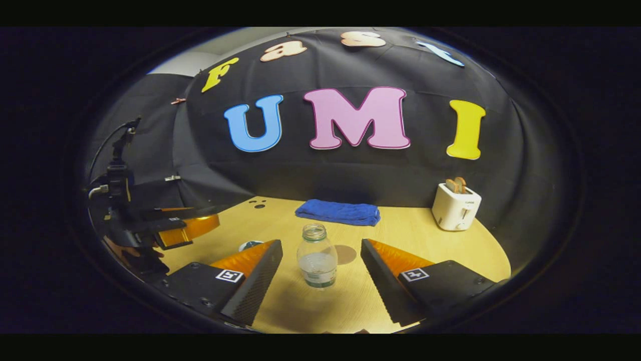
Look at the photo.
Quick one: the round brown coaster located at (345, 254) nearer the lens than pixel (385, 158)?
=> yes
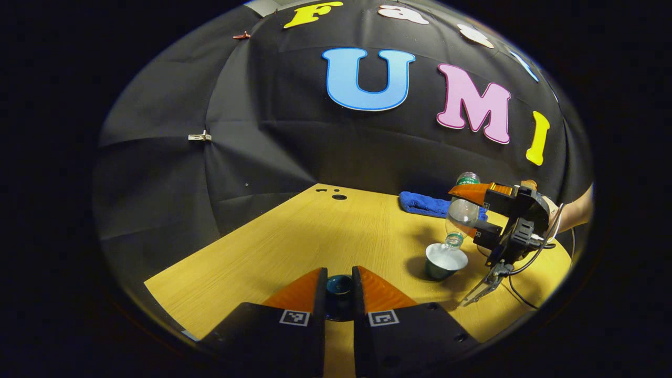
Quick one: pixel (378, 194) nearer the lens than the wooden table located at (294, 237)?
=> no
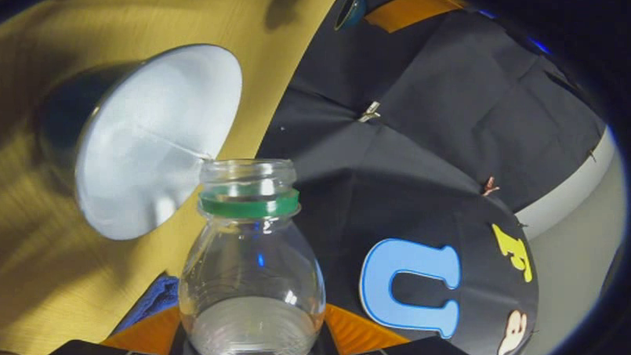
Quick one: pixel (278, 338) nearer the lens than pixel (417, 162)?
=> yes
